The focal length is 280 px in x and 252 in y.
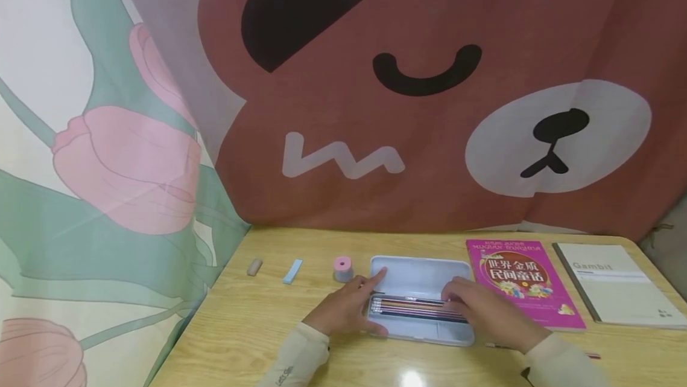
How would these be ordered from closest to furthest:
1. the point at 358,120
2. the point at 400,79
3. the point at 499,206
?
the point at 400,79, the point at 358,120, the point at 499,206

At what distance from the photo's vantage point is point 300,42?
501mm

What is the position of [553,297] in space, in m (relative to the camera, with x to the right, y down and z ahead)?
(0.423, 0.232, 0.573)

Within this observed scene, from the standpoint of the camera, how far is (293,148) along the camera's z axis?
65.0cm

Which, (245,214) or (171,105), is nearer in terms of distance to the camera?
(171,105)

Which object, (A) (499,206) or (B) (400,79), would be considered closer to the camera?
(B) (400,79)

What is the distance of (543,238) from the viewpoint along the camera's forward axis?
2.302ft

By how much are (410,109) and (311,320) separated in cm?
46.9

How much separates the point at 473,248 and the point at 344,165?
39.0 centimetres

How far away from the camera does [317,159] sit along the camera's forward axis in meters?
0.66

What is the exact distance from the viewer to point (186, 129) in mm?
574

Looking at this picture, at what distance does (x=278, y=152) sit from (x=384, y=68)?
12.19 inches

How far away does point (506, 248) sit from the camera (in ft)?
2.24

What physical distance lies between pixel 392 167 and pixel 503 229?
375 mm

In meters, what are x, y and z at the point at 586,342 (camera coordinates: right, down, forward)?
(0.431, 0.294, 0.504)

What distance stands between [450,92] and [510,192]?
30.3cm

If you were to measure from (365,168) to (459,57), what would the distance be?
11.84 inches

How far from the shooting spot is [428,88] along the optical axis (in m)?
0.53

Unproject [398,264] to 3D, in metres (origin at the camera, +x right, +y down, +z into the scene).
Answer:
(0.116, 0.167, 0.609)

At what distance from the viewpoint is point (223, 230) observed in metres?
0.75

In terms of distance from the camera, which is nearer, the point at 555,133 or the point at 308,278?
the point at 555,133

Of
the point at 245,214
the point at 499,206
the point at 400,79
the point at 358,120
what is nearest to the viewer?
the point at 400,79

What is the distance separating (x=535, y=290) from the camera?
58.8 cm
